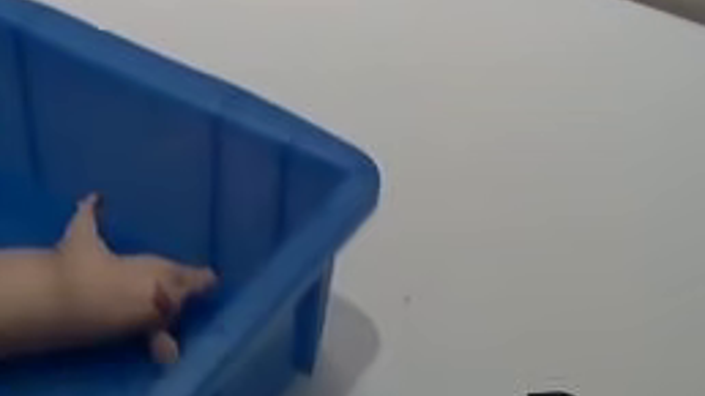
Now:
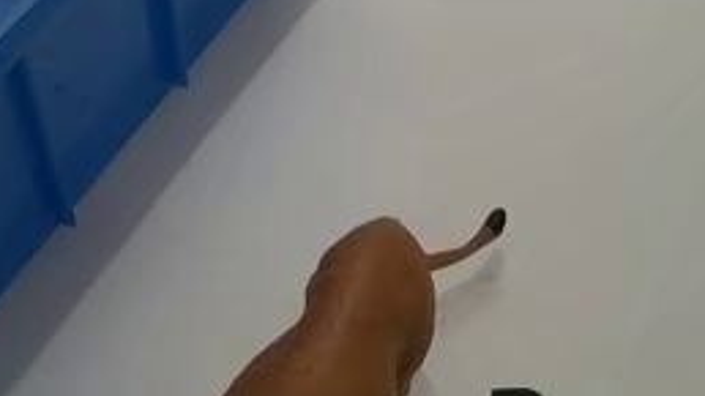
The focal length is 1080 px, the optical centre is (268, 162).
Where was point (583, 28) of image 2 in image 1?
out of view
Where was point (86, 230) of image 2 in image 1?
out of view
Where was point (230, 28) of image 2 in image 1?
out of view
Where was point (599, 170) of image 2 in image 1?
out of view
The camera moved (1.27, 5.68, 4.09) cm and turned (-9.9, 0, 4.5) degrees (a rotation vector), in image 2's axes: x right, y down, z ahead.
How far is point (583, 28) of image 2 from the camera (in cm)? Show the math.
Match in image 1: out of view, so can't triangulate
Depth by eye ≈ 27.7 cm
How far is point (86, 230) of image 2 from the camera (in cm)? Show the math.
Match in image 1: out of view, so can't triangulate
Depth by eye ≈ 23.9 cm
